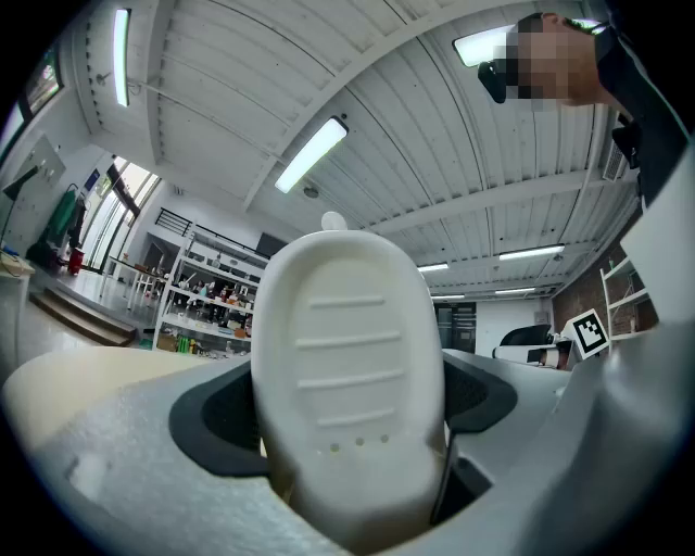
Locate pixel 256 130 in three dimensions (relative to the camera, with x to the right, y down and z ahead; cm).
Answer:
(-101.0, -156.0, 132.2)

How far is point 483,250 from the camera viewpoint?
2.742 m

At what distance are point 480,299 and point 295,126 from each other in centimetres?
611.6

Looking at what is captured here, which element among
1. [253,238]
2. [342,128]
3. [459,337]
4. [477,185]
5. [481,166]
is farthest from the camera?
[459,337]

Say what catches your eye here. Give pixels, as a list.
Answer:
- dish [348,370]

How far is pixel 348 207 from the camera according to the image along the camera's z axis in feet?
8.113

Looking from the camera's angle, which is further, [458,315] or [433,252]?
[458,315]

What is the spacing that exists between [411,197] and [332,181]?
1.073m

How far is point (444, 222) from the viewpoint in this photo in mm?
2323

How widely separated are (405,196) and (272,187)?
6.420 feet

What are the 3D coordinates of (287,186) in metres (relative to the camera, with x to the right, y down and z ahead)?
(-0.726, -1.019, 1.740)

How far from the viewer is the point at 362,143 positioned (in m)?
1.449

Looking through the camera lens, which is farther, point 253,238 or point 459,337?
point 459,337

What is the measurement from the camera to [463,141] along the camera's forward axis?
1152mm

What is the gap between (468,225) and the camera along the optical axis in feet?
7.359

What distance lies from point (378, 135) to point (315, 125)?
62.5 cm

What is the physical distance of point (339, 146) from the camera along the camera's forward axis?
4.938ft

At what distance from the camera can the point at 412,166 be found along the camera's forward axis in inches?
62.81
